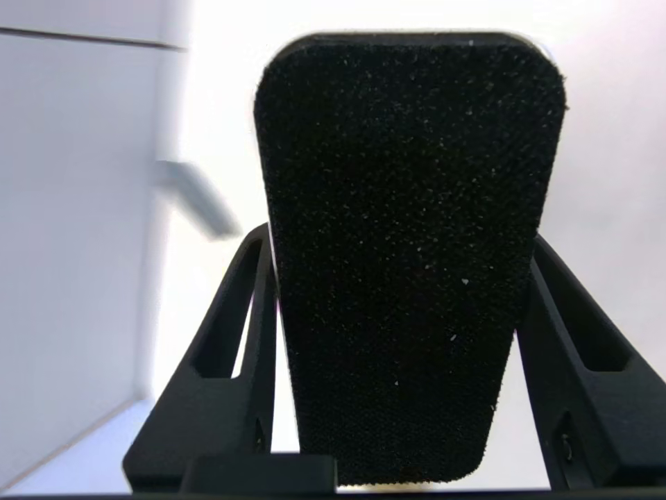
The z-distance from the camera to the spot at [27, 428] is 17 in.
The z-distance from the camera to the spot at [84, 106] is 13 in.
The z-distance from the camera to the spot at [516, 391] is 13 in.
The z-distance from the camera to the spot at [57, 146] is 13 in.
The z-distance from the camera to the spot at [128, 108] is 14 in.
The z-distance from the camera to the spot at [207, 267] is 18 in.
